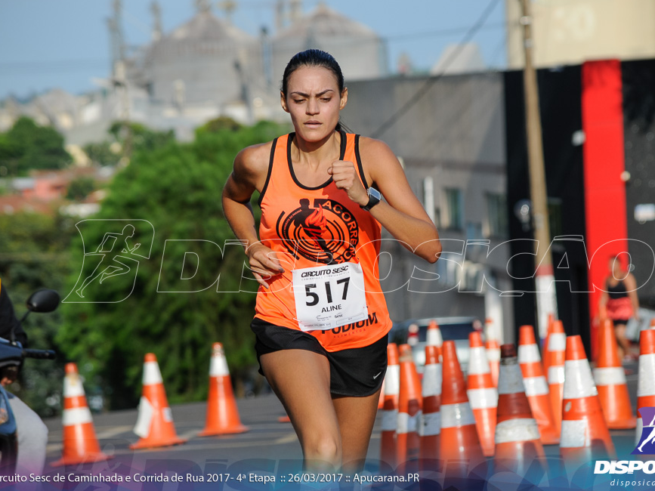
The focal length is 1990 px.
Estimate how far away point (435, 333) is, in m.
22.781
